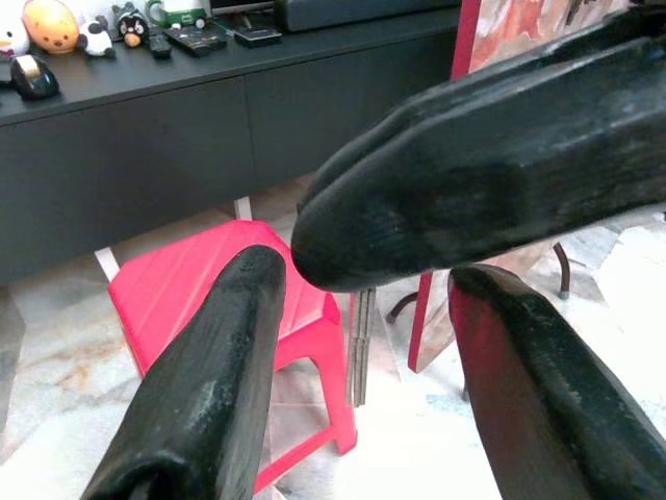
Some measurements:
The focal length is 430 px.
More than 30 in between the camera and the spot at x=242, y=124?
Yes
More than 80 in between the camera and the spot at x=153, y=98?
No
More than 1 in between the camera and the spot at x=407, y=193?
Yes
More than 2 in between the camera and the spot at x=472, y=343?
Yes
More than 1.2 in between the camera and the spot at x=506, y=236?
Yes
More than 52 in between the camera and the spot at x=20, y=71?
No
